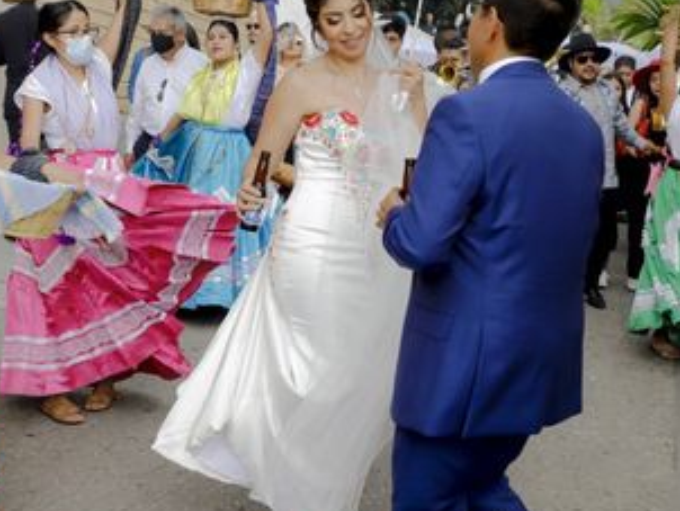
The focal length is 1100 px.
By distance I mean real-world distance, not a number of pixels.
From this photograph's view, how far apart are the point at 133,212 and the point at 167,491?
1309 millimetres

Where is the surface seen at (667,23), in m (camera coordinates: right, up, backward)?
(1.89, 1.34, -6.34)

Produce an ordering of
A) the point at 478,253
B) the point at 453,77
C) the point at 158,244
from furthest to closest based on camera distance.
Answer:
the point at 453,77 > the point at 158,244 > the point at 478,253

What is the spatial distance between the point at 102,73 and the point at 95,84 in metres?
0.08

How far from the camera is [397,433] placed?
2.87 metres

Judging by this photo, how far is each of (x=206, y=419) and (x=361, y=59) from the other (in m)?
1.44

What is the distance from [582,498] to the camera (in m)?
4.57

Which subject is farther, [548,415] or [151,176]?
[151,176]

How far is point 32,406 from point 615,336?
4254mm

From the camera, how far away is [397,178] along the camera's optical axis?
3.78m

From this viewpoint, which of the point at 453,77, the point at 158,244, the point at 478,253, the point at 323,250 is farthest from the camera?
the point at 453,77

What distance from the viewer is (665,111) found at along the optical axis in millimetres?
6701

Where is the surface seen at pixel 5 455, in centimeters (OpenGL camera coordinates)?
(-138, -83, -455)

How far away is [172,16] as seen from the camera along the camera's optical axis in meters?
7.82

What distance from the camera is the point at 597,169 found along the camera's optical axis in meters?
2.76

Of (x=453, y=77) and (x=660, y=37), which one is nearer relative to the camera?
(x=660, y=37)

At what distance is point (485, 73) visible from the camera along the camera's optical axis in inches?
108

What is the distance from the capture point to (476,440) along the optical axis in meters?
2.70

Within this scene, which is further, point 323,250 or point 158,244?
point 158,244

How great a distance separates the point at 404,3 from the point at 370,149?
27.2 m

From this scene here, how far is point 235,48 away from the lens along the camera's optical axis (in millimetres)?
7444

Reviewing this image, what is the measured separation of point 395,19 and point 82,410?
3.80 m

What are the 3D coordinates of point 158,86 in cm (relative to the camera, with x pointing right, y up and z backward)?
(-128, 119, -782)
